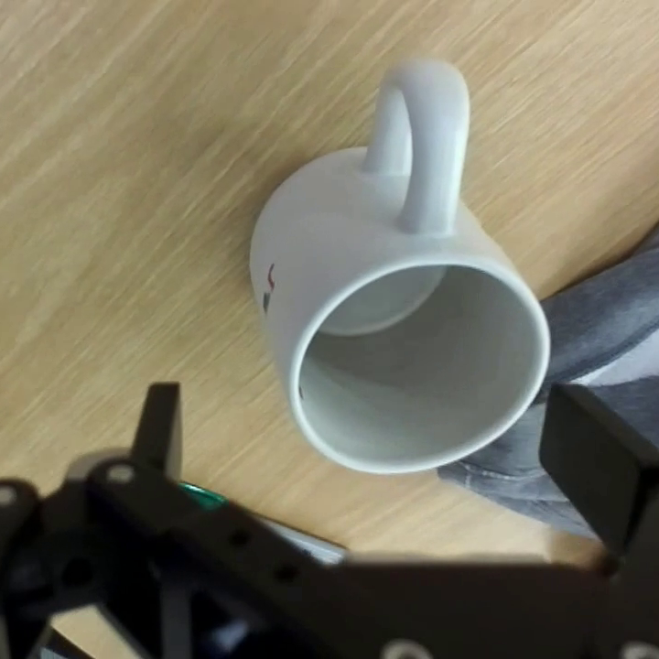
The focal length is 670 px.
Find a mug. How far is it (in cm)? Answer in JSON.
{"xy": [339, 215], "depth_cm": 22.9}
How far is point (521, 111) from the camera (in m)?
0.283
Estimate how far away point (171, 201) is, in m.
0.296
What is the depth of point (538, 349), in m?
0.227
